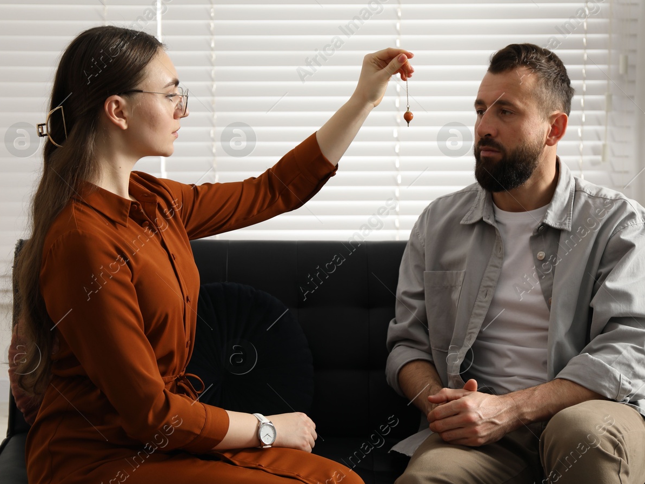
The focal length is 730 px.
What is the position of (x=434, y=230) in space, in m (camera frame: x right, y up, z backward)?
(0.29, 0.03, -1.89)

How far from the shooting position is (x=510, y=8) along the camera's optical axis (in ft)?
8.45

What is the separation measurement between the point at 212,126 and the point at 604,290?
1.58m

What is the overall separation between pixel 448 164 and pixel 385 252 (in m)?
0.79

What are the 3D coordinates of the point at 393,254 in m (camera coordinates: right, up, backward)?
(0.19, -0.04, -2.00)

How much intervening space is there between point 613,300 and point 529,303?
197mm

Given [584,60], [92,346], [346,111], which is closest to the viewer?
[92,346]

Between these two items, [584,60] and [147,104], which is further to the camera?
[584,60]

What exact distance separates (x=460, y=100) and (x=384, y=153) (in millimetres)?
330

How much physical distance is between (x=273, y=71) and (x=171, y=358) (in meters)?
1.50

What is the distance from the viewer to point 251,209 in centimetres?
171

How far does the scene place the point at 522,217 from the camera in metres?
1.82

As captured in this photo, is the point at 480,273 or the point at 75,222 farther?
the point at 480,273

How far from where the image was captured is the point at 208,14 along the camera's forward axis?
2659 mm

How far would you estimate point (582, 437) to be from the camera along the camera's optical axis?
4.65ft

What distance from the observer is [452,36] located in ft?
8.56

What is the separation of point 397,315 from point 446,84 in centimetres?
109

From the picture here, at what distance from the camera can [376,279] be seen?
198 centimetres

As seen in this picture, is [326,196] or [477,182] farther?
[326,196]

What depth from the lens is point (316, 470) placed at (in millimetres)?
1442

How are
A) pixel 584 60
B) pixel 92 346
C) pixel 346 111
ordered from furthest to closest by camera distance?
pixel 584 60
pixel 346 111
pixel 92 346

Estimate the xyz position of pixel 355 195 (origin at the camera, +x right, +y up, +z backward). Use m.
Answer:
(0.12, 0.17, -2.70)

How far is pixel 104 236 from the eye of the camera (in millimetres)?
1317
